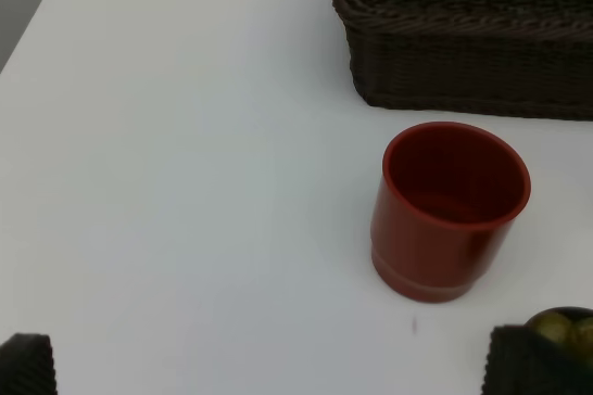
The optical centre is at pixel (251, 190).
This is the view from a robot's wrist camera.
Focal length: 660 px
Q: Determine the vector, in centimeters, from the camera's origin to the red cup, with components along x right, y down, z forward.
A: (13.1, 0.1, 42.6)
